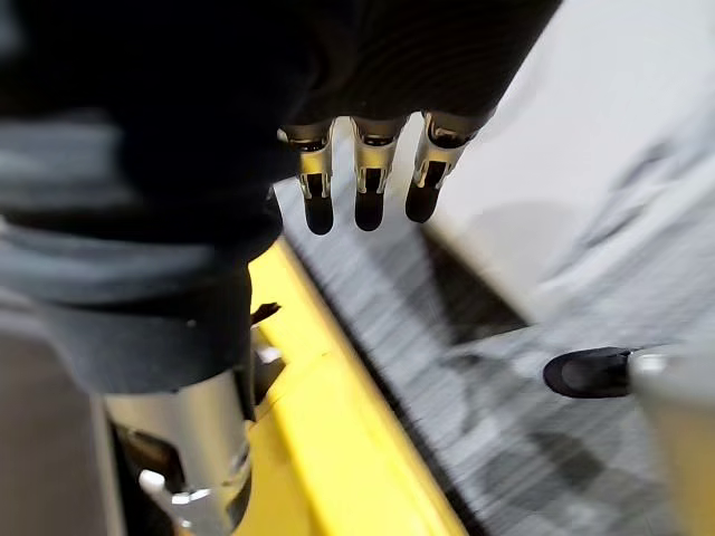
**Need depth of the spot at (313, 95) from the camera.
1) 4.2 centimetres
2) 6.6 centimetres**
2

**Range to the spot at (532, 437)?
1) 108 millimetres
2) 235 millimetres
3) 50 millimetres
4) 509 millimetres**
4

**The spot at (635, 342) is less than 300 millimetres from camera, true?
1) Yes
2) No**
2

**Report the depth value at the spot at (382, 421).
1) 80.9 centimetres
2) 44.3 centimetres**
2

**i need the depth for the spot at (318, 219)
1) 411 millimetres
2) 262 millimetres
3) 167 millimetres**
3

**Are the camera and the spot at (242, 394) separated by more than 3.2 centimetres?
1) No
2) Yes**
2

